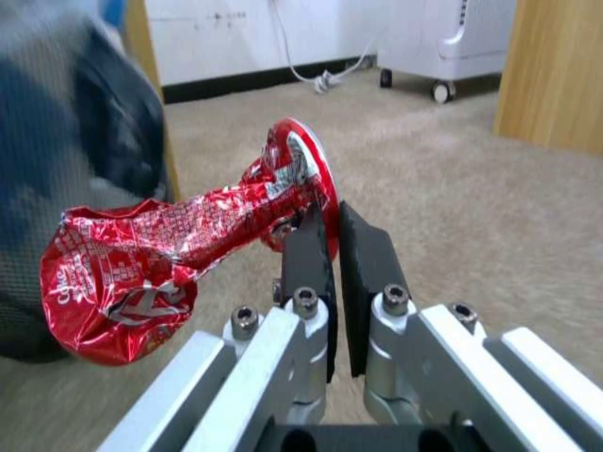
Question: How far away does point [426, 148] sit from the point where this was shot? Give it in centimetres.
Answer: 61.0 centimetres

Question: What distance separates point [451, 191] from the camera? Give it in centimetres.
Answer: 47.3 centimetres

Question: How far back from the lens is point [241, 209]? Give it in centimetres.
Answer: 13.7 centimetres

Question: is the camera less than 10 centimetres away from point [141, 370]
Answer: no

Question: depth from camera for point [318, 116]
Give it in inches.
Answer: 32.3 inches

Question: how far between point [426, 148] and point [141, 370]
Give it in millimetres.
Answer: 562 millimetres

